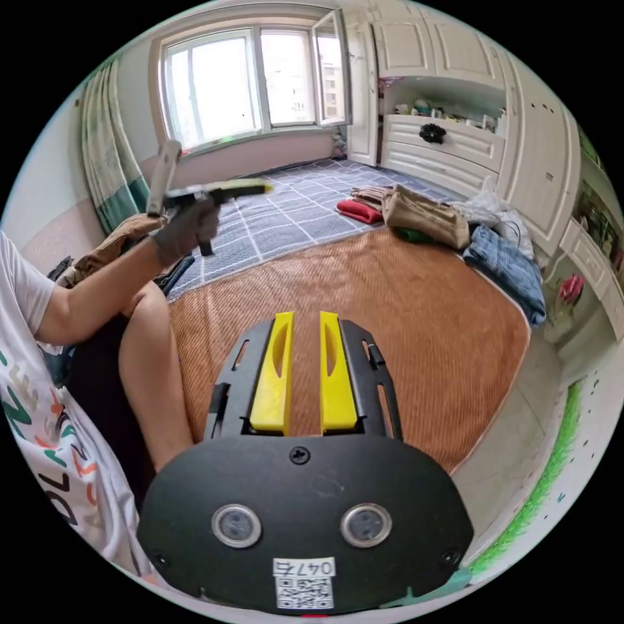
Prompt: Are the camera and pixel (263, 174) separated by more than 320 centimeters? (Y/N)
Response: N

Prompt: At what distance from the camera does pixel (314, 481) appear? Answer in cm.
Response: The camera is 3.8 centimeters from pixel (314, 481).

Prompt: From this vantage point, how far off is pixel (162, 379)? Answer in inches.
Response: It's roughly 9.5 inches from the lens.

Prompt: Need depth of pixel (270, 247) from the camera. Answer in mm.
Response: Looks like 558 millimeters.

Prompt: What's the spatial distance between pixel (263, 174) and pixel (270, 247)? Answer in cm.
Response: Estimated: 138.2 centimeters.

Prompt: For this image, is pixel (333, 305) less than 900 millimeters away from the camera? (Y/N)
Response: Y

